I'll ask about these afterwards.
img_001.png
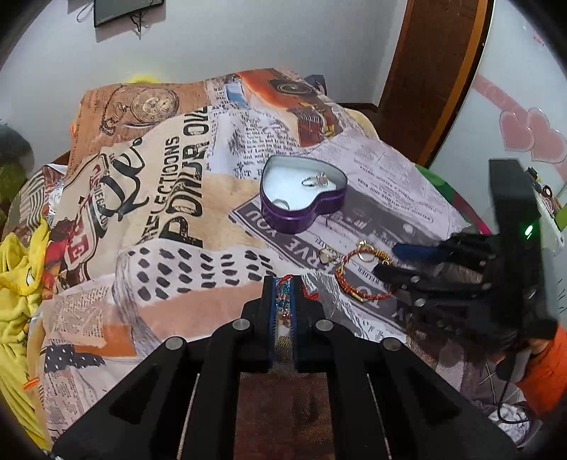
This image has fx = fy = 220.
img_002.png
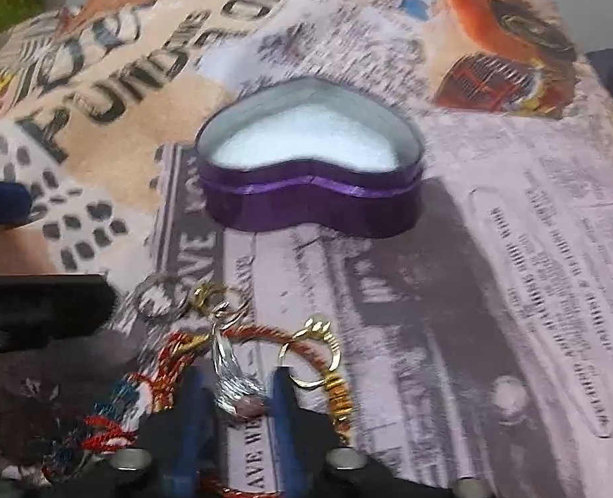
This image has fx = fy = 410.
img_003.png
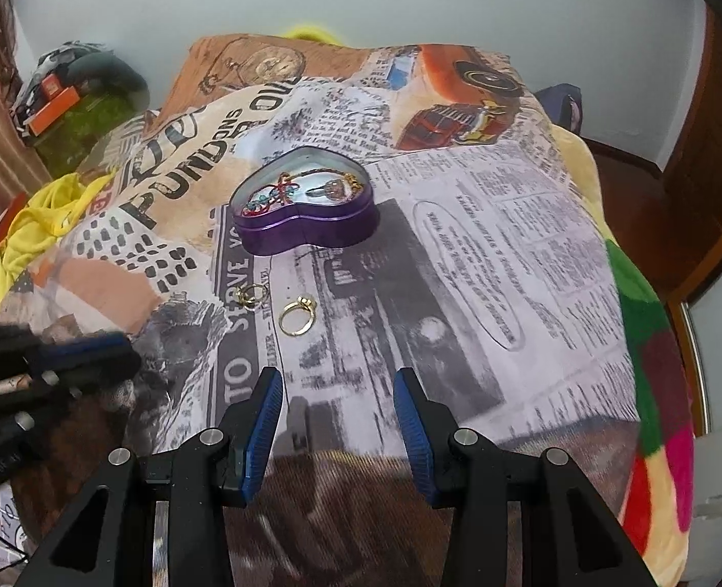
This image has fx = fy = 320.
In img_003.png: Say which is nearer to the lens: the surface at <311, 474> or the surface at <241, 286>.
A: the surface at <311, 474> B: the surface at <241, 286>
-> A: the surface at <311, 474>
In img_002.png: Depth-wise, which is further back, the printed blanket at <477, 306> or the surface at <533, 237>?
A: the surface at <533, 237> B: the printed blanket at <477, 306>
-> A: the surface at <533, 237>
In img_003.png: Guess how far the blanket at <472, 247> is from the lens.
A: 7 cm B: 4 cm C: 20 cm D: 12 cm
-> C: 20 cm
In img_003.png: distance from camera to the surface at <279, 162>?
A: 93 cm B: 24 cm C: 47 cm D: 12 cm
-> B: 24 cm
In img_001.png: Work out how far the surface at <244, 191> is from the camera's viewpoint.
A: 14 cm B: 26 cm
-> B: 26 cm
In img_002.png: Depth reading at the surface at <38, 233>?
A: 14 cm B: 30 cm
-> A: 14 cm
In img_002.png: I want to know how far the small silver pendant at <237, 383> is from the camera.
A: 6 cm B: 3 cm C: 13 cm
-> C: 13 cm
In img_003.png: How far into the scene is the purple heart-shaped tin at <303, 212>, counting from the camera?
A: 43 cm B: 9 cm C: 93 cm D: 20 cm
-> D: 20 cm
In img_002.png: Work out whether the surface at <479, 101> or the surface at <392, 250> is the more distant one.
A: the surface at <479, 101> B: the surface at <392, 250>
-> A: the surface at <479, 101>
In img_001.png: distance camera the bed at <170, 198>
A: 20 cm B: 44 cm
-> A: 20 cm
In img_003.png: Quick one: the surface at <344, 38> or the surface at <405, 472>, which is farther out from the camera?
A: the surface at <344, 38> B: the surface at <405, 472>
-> A: the surface at <344, 38>
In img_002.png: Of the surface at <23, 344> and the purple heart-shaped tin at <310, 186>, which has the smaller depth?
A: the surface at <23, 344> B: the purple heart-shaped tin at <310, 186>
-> A: the surface at <23, 344>
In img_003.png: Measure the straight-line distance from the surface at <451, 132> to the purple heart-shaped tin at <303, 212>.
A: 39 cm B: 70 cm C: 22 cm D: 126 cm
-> C: 22 cm
